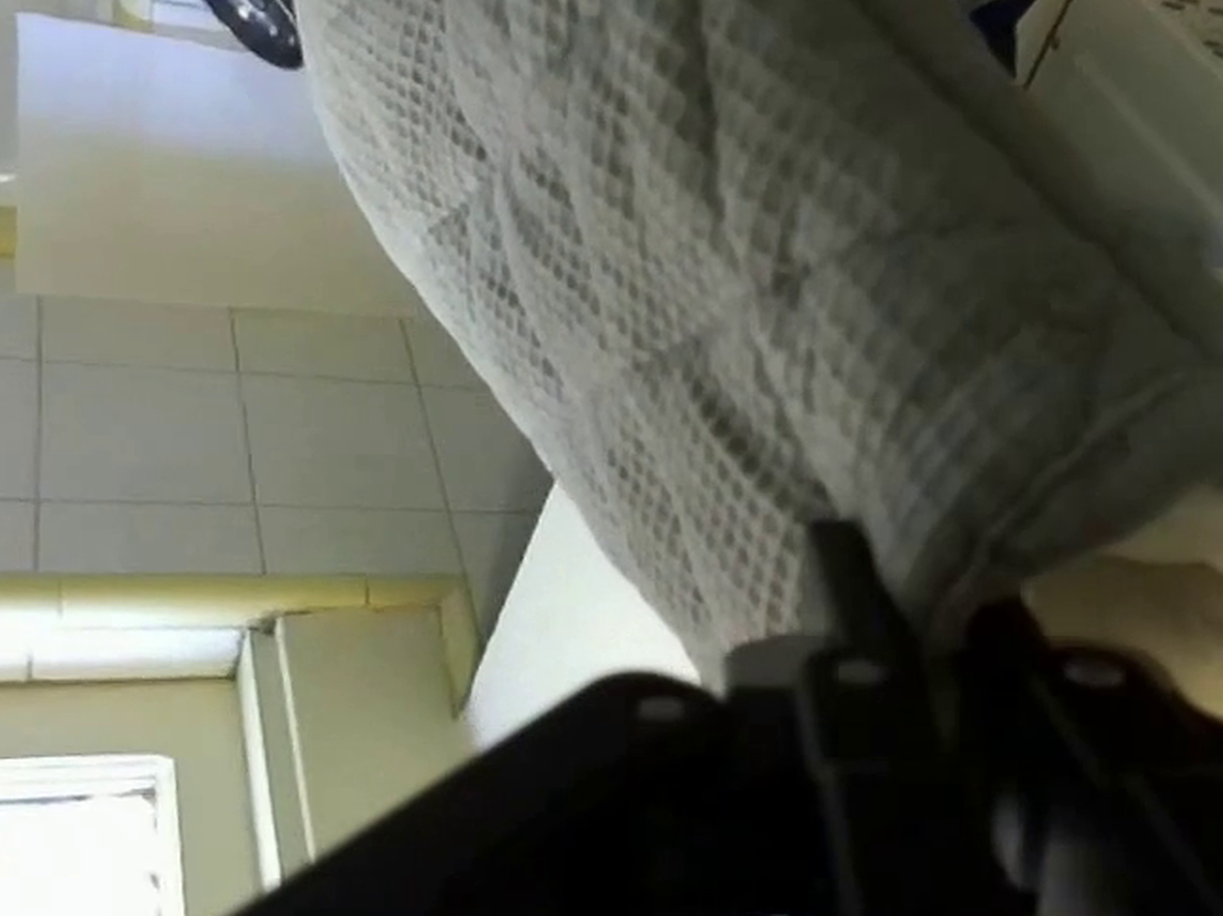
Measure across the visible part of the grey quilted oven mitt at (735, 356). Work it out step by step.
Real span ≈ 7.8 cm
Edges: (578, 502), (1016, 97)
Apparent span = √((1016 - 578)² + (502 - 97)²) = 597 px
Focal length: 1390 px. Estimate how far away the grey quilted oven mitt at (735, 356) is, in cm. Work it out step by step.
Depth = focal length · real span / apparent span = 1390 · 7.8 / 597 = 18.2 cm
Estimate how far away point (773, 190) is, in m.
0.17
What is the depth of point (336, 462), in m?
0.78
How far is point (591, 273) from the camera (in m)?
0.19
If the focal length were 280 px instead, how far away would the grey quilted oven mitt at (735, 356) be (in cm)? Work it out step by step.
Depth = focal length · real span / apparent span = 280 · 7.8 / 597 = 3.7 cm
